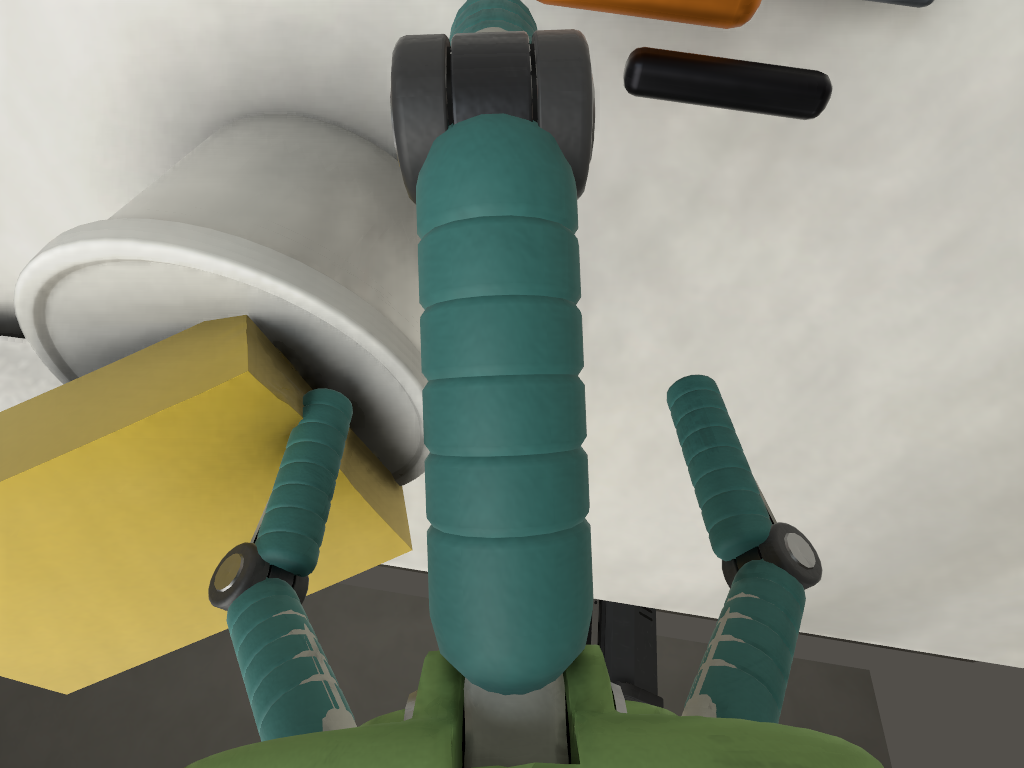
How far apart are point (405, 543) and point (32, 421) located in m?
0.105

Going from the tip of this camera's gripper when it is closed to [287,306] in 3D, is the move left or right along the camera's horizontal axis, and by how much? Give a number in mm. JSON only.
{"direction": "left", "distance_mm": 53}

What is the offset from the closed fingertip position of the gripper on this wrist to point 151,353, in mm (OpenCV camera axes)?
(-91, 9, 9)

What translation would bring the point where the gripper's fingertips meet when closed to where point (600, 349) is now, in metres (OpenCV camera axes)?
(0.041, 0.001, 0.116)

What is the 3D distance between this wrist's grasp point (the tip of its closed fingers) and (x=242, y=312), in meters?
0.067

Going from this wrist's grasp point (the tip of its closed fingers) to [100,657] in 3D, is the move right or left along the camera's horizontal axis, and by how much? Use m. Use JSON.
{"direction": "left", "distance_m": 0.133}

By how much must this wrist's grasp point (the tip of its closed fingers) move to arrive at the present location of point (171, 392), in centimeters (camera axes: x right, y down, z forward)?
(-7.7, 1.9, -0.5)

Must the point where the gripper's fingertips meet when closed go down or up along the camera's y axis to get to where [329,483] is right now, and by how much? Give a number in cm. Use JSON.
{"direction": "down", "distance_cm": 4.1}

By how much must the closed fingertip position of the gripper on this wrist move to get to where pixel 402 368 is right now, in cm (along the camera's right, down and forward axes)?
(-2.7, 1.3, 1.4)

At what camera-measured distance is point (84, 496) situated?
13.3cm

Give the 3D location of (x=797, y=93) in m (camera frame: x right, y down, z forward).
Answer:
(0.054, -0.055, 0.105)

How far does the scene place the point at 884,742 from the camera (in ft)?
10.943

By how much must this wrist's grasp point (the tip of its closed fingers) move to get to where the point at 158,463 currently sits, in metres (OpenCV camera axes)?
(-0.083, 0.036, 0.000)

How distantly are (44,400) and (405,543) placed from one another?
10.6cm

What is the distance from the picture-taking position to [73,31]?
0.167m

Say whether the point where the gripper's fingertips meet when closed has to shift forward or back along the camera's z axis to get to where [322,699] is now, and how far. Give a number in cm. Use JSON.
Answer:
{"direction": "back", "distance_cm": 4.1}

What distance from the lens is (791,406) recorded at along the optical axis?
26.1 cm

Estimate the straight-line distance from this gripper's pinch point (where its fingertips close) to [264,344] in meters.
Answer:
0.063

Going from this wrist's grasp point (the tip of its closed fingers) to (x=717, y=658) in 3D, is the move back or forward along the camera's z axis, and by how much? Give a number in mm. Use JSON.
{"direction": "back", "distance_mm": 36}

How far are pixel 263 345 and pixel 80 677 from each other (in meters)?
0.142
